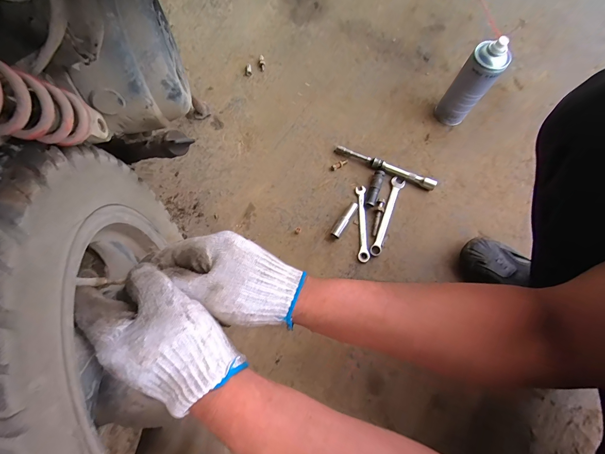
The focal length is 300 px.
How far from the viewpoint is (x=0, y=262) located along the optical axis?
144mm

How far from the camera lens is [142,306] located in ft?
0.749

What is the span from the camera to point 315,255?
0.573m

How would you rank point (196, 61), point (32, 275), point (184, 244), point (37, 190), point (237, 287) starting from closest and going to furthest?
point (32, 275) → point (37, 190) → point (237, 287) → point (184, 244) → point (196, 61)

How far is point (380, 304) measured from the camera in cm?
27.0

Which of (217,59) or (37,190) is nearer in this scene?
(37,190)

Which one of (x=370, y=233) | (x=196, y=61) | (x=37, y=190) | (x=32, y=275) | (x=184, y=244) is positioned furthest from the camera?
(x=196, y=61)

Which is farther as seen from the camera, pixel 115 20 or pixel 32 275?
pixel 115 20

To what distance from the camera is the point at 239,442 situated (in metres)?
0.205

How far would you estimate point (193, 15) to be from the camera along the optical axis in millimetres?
767

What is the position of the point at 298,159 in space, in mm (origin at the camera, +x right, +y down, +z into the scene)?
(-8, -146, 644)

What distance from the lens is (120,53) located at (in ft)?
0.844

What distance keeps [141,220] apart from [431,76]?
0.722 metres

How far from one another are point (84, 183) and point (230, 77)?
558 mm

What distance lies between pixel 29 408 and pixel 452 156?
2.392 feet

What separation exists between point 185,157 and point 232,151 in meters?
0.099

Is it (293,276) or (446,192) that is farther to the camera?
(446,192)

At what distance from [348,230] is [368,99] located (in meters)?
0.318

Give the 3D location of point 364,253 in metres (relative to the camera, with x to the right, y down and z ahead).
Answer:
(0.118, 0.051, 0.571)

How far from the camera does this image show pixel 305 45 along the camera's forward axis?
0.734 m

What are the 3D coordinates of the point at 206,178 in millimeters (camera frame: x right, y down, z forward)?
(-199, -101, 617)

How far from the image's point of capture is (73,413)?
166mm

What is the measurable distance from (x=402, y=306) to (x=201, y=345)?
17.4cm
